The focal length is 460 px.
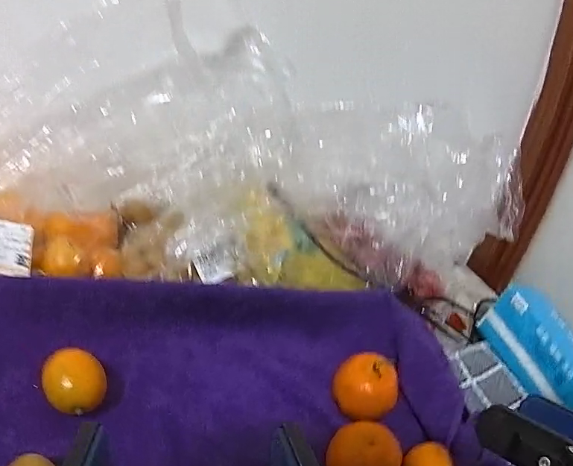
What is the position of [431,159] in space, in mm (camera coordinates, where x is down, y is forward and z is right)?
(-55, 320, 106)

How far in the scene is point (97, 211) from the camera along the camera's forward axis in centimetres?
32.4

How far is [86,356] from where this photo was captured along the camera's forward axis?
210 mm

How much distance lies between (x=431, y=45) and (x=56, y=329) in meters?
0.469

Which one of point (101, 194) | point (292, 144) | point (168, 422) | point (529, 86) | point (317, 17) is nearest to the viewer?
point (168, 422)

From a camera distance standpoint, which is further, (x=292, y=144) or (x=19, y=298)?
(x=292, y=144)

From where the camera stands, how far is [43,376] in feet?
0.648

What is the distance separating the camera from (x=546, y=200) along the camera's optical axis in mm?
608

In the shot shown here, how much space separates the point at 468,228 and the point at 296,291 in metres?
0.270

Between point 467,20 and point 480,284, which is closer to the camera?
point 467,20

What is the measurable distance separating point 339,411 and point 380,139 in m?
0.187

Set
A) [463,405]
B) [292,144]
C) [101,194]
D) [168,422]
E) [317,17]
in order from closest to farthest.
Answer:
[168,422], [463,405], [101,194], [292,144], [317,17]

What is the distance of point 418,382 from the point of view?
30.4 centimetres

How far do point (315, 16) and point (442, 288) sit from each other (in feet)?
0.937

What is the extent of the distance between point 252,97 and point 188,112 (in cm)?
5.6

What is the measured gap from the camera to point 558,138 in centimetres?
57.7

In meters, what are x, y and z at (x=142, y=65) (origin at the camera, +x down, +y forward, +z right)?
(-0.125, 0.307, -0.097)

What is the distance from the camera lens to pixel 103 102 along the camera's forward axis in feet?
1.008

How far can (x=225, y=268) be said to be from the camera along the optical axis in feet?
1.090

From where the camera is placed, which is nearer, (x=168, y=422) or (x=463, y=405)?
(x=168, y=422)

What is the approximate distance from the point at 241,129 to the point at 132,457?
0.253 meters

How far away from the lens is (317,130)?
0.348 metres

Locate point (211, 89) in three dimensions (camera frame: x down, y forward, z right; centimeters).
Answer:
(-11.8, 35.8, -5.6)
